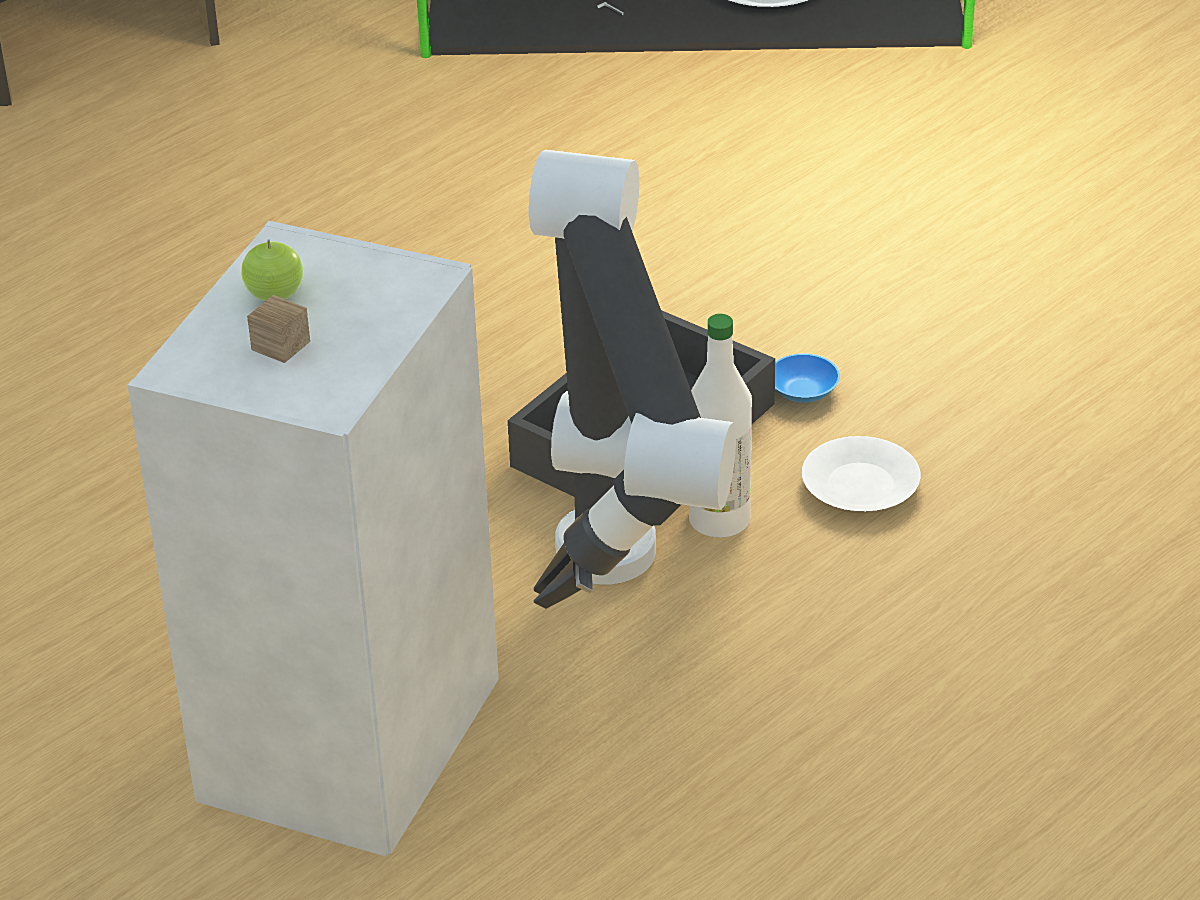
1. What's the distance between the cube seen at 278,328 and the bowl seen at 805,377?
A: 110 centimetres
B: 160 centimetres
A: 110 centimetres
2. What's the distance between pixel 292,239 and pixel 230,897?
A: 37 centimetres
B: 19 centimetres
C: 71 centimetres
C: 71 centimetres
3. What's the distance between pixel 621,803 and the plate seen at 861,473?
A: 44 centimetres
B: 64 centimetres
B: 64 centimetres
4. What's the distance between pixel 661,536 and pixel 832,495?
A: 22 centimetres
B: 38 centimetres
A: 22 centimetres
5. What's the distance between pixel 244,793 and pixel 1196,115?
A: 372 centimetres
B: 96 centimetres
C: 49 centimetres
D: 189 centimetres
D: 189 centimetres
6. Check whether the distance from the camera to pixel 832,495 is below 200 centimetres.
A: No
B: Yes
A: No
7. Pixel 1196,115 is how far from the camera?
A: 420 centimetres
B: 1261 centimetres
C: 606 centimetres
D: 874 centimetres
A: 420 centimetres
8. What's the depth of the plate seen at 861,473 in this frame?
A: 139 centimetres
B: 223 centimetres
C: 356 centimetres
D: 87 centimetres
C: 356 centimetres
